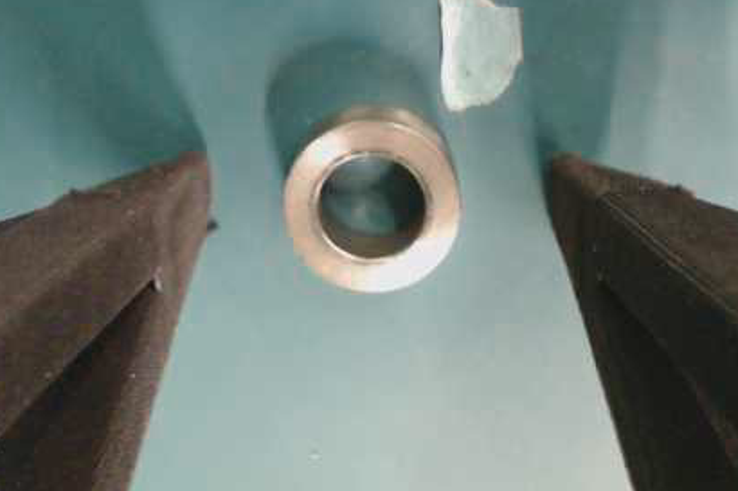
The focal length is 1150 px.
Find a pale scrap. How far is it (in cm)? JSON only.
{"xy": [477, 44], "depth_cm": 16.5}
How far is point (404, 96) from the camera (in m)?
0.167
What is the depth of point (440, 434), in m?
0.180
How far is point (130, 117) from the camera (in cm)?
16.7
